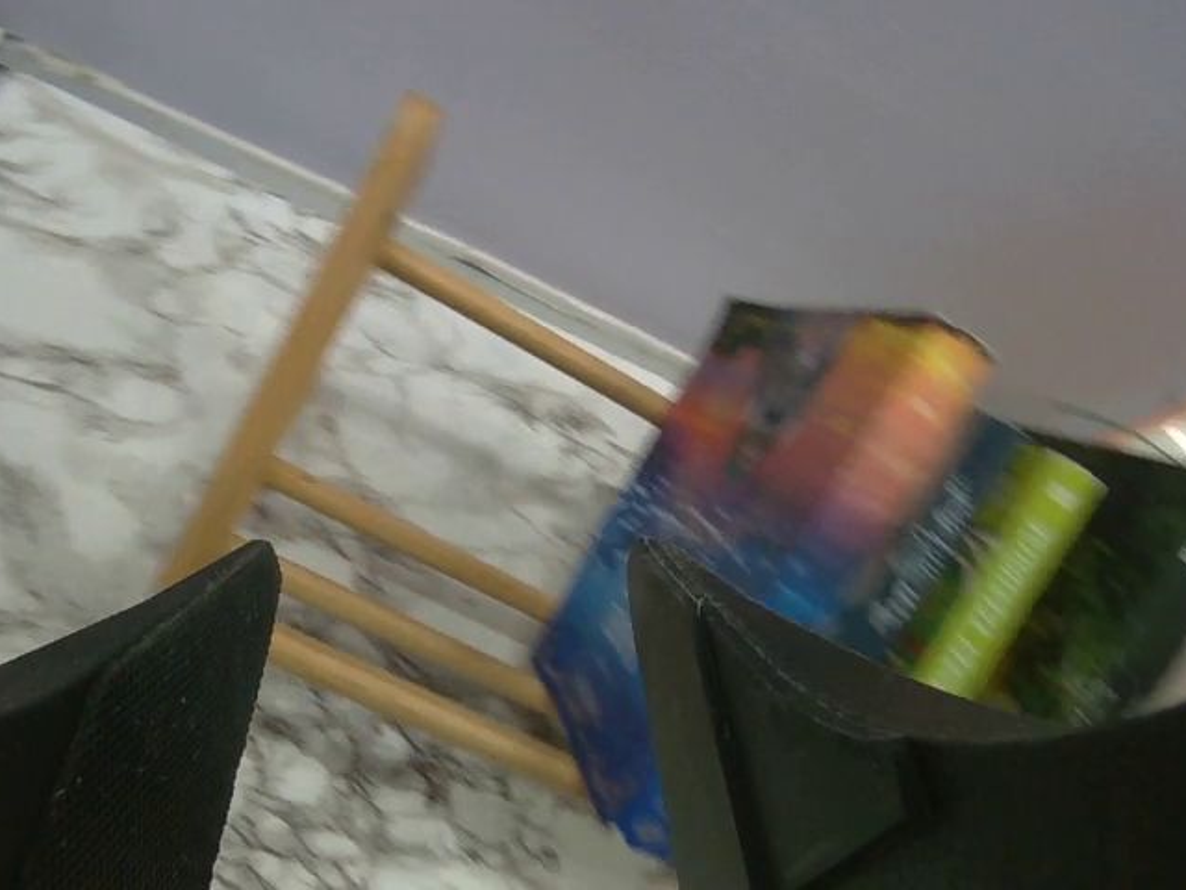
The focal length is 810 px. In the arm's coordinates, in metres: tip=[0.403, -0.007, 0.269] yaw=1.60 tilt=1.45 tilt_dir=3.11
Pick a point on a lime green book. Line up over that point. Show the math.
Lime green book: pixel (1042, 508)
Spot straight below the gripper: (212, 787)
Gap right in the image ≈ 0.240 m
Gap up in the image ≈ 0.073 m
Image right, in the arm's axes = (cos(yaw), sin(yaw)) = (cos(1.60), sin(1.60)) = (-0.029, 1.000)
Image up, in the arm's axes = (-sin(yaw), cos(yaw)) = (-1.000, -0.029)
Move = gap right · image right + gap up · image up = 0.240 · (-0.029, 1.000) + 0.073 · (-1.000, -0.029) = (-0.080, 0.238) m
Goal = tip + move = (0.403, -0.007) + (-0.080, 0.238) = (0.323, 0.231) m
Length of the move = √((-0.080)² + 0.238²) = 0.251 m
Lined up before the move (within 0.02 m)? 0.251 ≥ 0.02, so no
